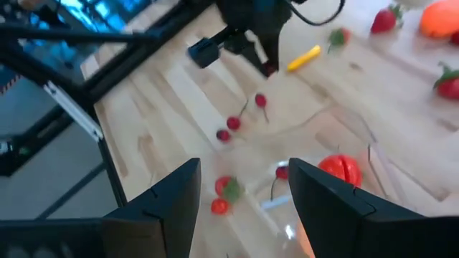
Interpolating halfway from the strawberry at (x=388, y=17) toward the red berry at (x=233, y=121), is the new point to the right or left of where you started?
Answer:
left
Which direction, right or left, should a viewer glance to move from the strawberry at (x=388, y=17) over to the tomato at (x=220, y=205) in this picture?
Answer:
left
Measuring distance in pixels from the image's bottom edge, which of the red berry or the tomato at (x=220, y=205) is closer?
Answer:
the tomato
